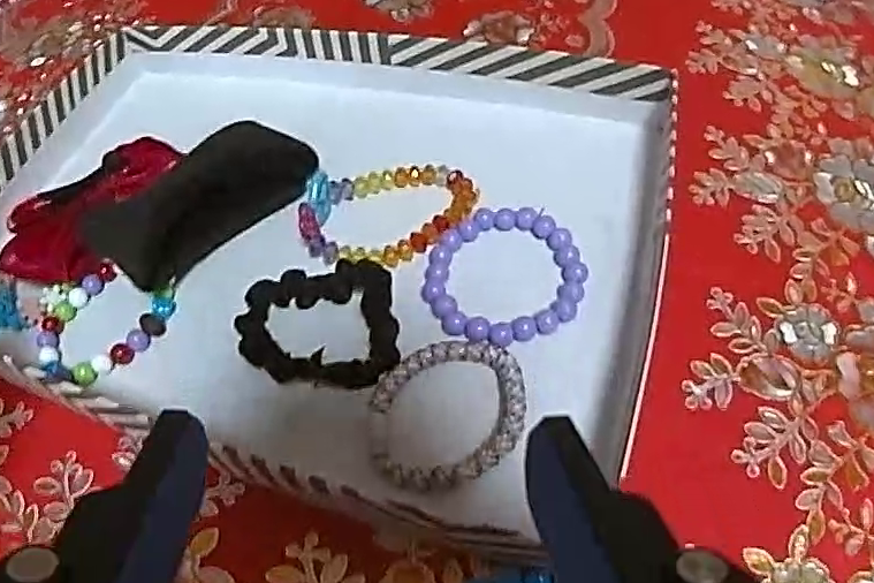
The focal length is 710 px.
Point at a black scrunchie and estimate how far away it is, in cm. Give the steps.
Pixel: (355, 277)
Opposite edges: (238, 345), (395, 317)
Size in the image = √((395 − 238)² + (345 − 317)²) = 159 px
Actual size ≈ 6.3 cm
Distance from the camera = focal length × actual size ÷ size in the image = 710 × 6.3 ÷ 159 = 28.1 cm
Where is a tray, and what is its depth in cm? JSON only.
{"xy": [572, 137], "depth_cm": 33.1}
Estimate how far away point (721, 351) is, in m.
0.244
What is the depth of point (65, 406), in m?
0.280
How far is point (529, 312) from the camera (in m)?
0.270
